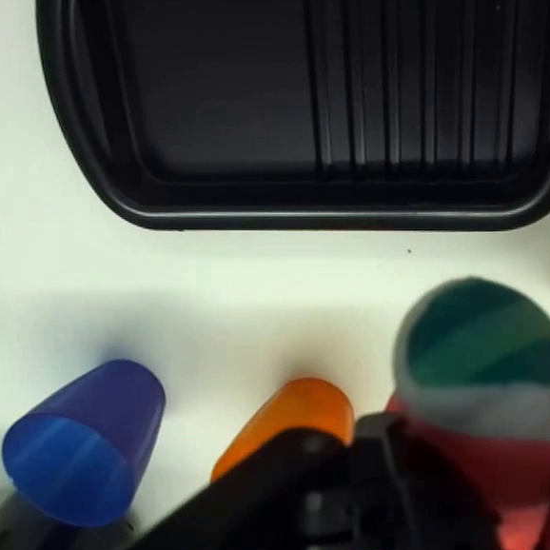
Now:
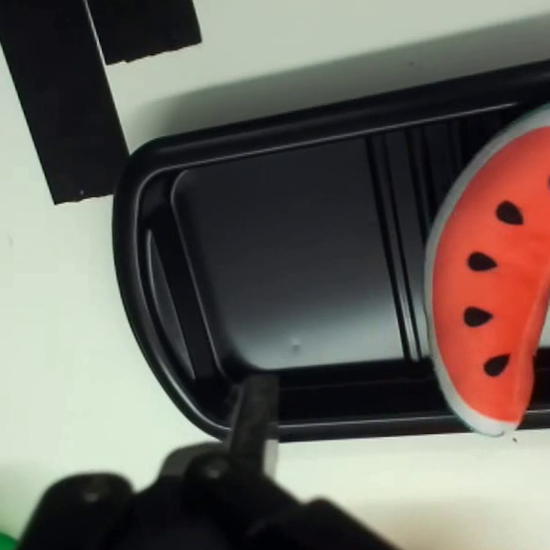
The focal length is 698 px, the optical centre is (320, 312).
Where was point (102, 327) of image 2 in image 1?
[21, 104]
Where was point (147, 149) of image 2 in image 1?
out of view
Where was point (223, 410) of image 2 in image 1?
[138, 197]
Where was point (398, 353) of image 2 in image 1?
[310, 158]
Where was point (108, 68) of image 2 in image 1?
out of view
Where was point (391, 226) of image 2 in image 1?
[316, 20]
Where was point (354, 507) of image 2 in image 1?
[256, 310]
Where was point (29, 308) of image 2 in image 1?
out of view
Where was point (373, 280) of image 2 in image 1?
[294, 75]
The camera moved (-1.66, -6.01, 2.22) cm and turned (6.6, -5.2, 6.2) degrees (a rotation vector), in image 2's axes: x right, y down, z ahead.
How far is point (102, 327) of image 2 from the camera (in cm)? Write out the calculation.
Same point in image 1: (21, 104)
Lens distortion: small
With the camera's turn undone = (21, 104) rotated by (-6.6, 5.2, -6.2) degrees = (84, 222)
Shift in y = 222 − 327 = -105 px
Pixels from centre = 222 − 312 = -90 px
Depth = (focal length × move down − pixels from centre × move ahead) / shift = (698 × (-6.01) − (-90) × 2.22) / (-105) = (-4194.98 − (-199.8)) / (-105) = -3995.18 / (-105) = 38.0 cm
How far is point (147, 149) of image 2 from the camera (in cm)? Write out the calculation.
Same point in image 1: out of view, so can't triangulate
Depth by eye ≈ 30.2 cm
